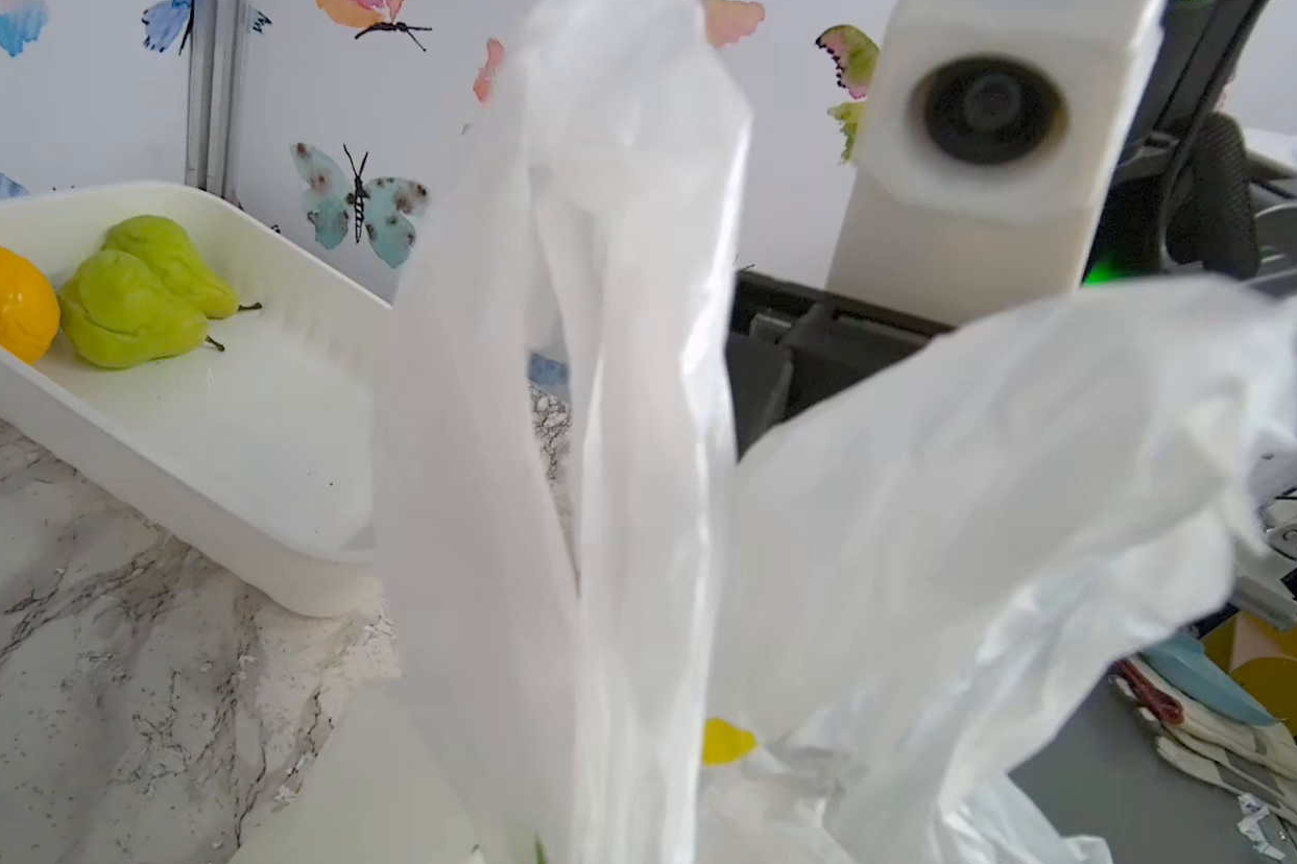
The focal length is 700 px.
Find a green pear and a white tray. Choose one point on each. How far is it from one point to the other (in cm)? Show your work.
Green pear: pixel (125, 326), depth ≈ 46.7 cm
White tray: pixel (230, 442), depth ≈ 49.2 cm
Difference in the image plane ≈ 9.1 cm
Depth difference = 49.2 - 46.7 = 2.5 cm
Straight-line distance = √(difference in the image plane² + depth difference²) = √(9.1² + 2.5²) = 9.4 cm
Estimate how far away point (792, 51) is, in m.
0.588
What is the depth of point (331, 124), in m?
0.696
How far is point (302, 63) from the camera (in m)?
0.672
